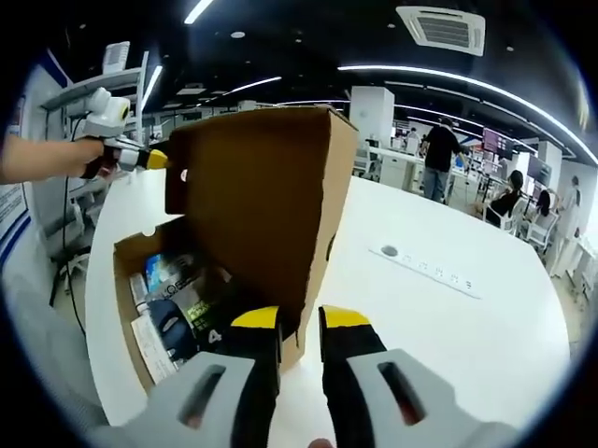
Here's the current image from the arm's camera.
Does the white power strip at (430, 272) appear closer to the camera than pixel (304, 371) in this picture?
No.
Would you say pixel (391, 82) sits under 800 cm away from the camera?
Yes.
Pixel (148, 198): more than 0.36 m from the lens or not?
Yes.
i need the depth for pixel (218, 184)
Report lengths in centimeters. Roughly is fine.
21
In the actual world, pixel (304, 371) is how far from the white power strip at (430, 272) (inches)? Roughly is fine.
13
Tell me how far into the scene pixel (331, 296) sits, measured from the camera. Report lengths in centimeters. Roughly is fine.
29
